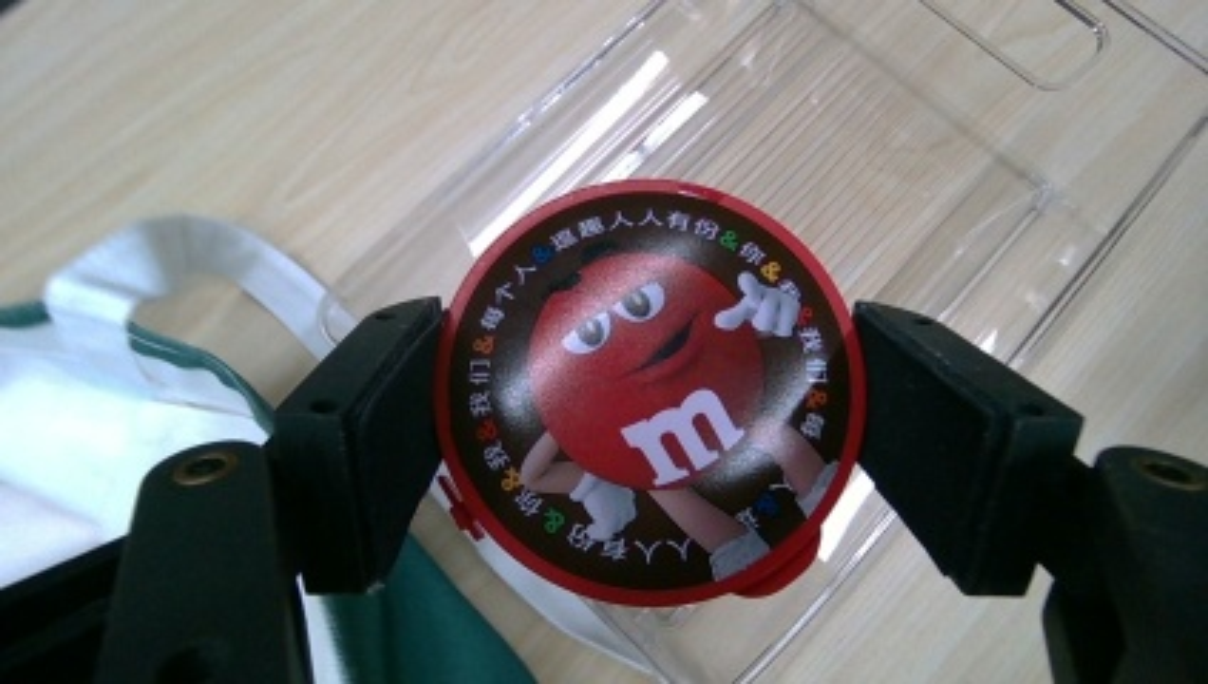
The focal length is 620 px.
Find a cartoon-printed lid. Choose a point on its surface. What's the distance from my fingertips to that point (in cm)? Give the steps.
Where the fingertips would meet: at (659, 353), depth ≈ 11.2 cm
Cartoon-printed lid: at (651, 366), depth ≈ 8.0 cm
Ahead = object depth − fingertip depth = 8.0 − 11.2 = -3.2 cm
Right of the fingertips ≈ -0.4 cm
Down from the fingertips ≈ 0.1 cm
Straight-line distance = √(ahead² + right² + down²) = √((-3.2)² + (-0.4)² + 0.1²) = 3.2 cm
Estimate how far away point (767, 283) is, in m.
0.083
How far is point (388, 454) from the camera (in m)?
0.073
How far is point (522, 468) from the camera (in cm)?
8.0
